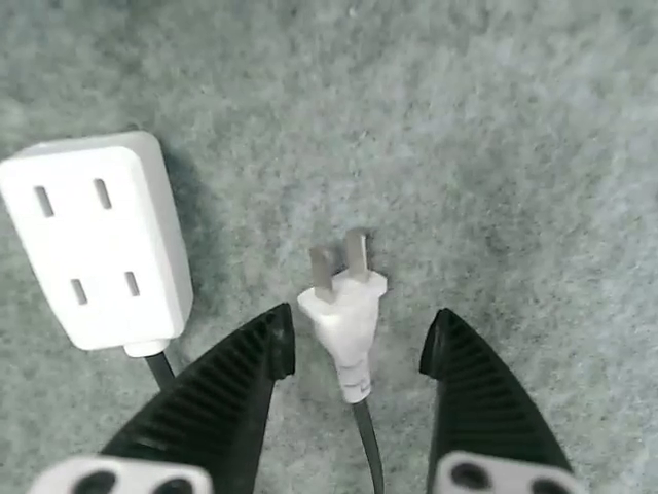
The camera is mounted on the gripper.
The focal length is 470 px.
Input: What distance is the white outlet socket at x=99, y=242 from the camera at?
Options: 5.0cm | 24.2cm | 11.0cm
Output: 11.0cm
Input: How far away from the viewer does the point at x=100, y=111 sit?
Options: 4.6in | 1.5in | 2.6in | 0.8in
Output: 4.6in
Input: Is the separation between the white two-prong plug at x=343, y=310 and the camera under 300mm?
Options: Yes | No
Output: Yes
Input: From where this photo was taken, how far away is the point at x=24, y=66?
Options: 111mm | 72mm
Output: 111mm
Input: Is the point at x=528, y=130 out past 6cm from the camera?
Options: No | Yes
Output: Yes
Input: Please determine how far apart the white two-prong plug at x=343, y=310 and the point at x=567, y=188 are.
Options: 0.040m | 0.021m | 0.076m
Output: 0.076m
